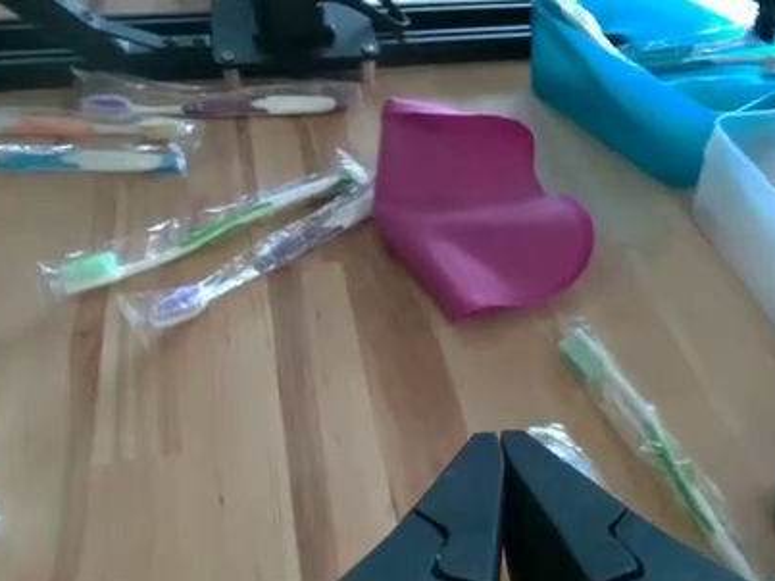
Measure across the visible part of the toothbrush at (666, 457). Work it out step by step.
Physical size: about 13.8 cm
Edges: (566, 332), (745, 556)
Apparent size = sqrt((745 - 566)^2 + (556 - 332)^2) = 287 px
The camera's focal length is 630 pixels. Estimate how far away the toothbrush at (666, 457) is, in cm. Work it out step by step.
Distance = focal length * physical size / apparent size = 630 * 13.8 / 287 = 30.3 cm
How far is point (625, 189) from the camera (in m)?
0.44
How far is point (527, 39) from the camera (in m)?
0.53
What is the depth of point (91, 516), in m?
0.27
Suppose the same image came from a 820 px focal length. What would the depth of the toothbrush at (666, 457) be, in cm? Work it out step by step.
Distance = focal length * physical size / apparent size = 820 * 13.8 / 287 = 39.4 cm
